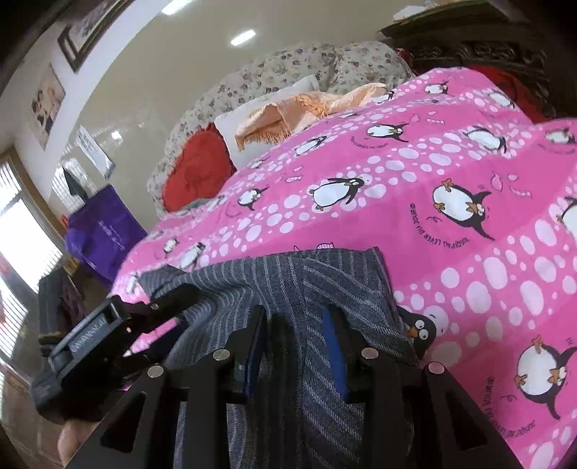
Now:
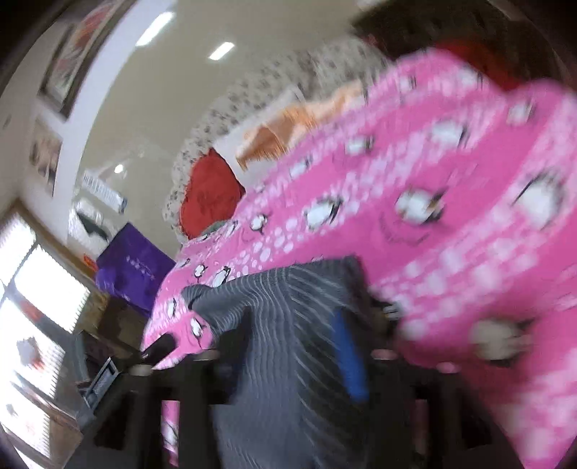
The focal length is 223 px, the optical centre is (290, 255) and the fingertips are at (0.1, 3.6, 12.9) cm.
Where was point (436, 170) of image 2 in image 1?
[476, 171]
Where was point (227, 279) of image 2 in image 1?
[199, 257]
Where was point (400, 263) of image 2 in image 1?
[433, 267]
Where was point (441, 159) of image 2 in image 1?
[482, 159]
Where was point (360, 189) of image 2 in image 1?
[386, 174]
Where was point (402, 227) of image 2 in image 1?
[438, 225]
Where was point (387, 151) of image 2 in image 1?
[418, 142]
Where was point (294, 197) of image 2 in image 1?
[298, 173]
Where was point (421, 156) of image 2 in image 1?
[459, 152]
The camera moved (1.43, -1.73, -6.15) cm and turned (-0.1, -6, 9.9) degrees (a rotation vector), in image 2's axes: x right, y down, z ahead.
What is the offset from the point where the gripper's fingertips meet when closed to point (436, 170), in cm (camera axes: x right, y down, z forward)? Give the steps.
Same point in image 1: (476, 171)
Lens distortion: too large to triangulate
Depth: about 18.0 cm
Right of the camera: about 15.0 cm
Down from the camera: about -8.6 cm
From the fingertips = (right, down, depth) - fingertips = (15.0, -8.6, 18.0) - (0.1, 3.6, 12.9) = (14.9, -12.2, 5.1) cm
Between the fingers? no
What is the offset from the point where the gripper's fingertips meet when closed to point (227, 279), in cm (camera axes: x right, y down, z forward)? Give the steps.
Same point in image 1: (199, 257)
Lens distortion: small
Without the rotation = (199, 257) rotated by (0.1, 6, -9.9) degrees = (227, 270)
Disparity in y = 270 - 279 = -9 px, too small to triangulate
Depth: about 33.4 cm
Right of the camera: about -9.7 cm
Down from the camera: about 3.7 cm
From the fingertips = (right, down, depth) - fingertips = (-9.7, 3.7, 33.4) - (0.1, 3.6, 12.9) = (-9.8, 0.1, 20.5) cm
Between the fingers? no
